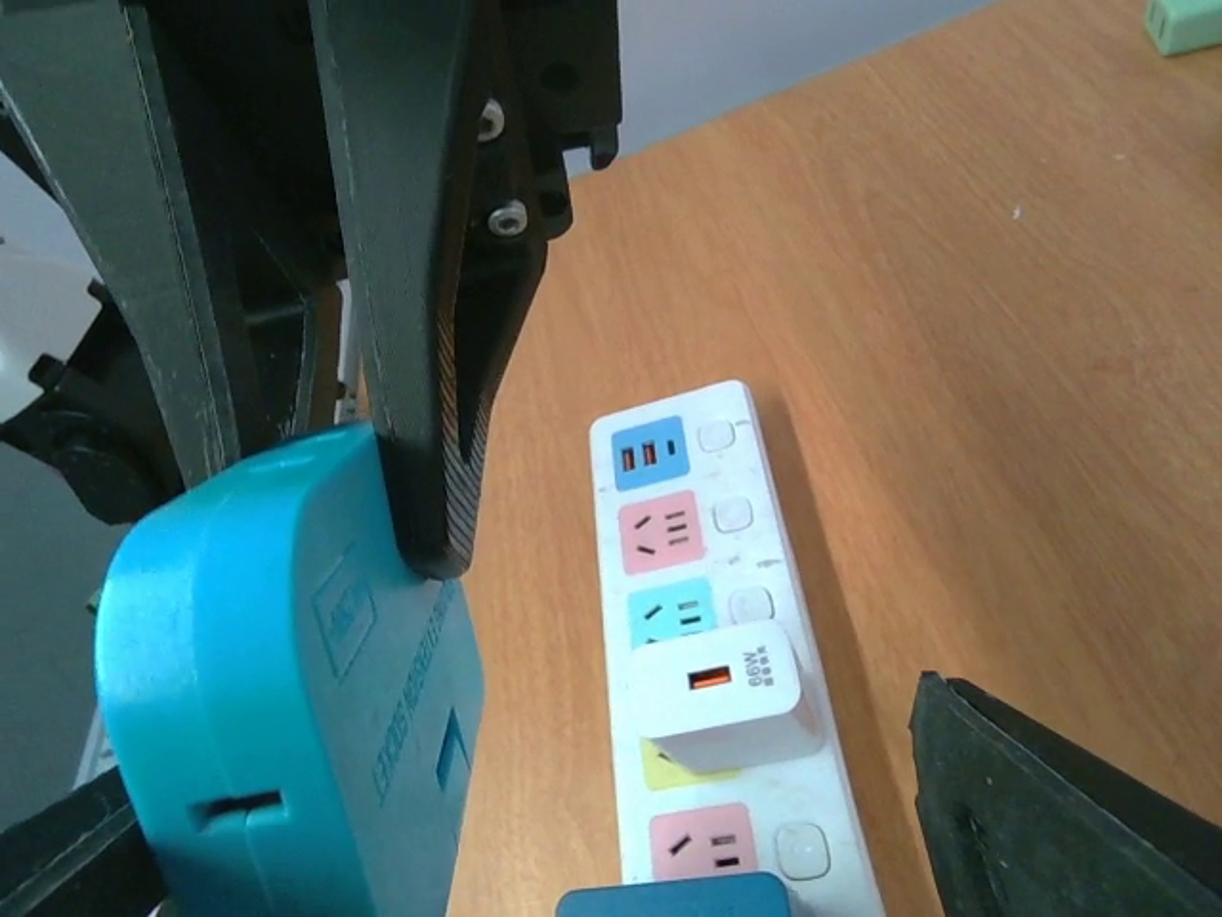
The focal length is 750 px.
If rows were numbered upward starting from the bottom edge, which of the white plug @ (715, 696) or the socket @ (697, 841) would be in a lower-numbered row? -> the socket
Taking image rows numbered from the bottom, is the row of the socket @ (697, 841) minus the row of the white plug @ (715, 696) negative or positive? -> negative
